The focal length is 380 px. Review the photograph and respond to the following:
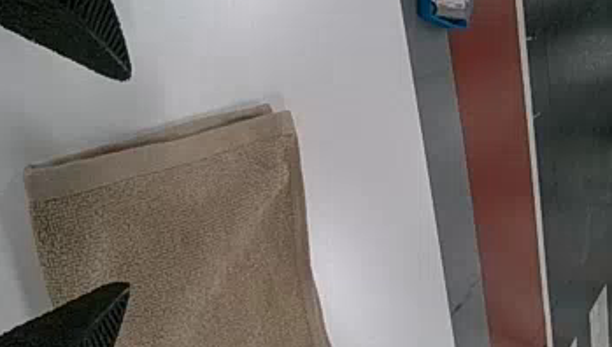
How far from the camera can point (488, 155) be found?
7.461 feet

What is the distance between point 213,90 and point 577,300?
14.108 feet

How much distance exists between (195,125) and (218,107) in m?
0.019

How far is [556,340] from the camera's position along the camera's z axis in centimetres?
321.2

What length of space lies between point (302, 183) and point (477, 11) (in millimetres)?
2263

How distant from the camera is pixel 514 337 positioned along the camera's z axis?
2.635 metres

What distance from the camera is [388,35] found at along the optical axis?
35.0 cm

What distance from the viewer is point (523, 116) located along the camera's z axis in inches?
102.00

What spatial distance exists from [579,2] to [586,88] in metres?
0.724

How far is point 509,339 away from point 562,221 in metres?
1.168

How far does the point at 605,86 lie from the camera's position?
3874 mm

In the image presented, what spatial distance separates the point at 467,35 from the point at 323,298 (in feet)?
6.935

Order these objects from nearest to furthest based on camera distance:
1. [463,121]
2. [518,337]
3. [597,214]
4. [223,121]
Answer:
1. [223,121]
2. [463,121]
3. [518,337]
4. [597,214]

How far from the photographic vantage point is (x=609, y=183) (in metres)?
4.079

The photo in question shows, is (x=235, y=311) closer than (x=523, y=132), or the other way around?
(x=235, y=311)

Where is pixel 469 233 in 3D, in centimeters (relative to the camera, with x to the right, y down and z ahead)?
(90.1, 33.7, 215.0)

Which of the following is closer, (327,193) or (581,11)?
(327,193)

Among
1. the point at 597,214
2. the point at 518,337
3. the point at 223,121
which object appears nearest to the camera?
the point at 223,121

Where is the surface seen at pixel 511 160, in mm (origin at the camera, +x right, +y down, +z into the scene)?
(1298, -83, 2480)

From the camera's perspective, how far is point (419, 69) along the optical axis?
1.794m

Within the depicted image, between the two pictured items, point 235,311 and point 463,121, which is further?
point 463,121

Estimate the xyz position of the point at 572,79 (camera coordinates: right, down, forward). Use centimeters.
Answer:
(215.9, -76.2, 320.3)

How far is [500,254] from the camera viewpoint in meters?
2.427
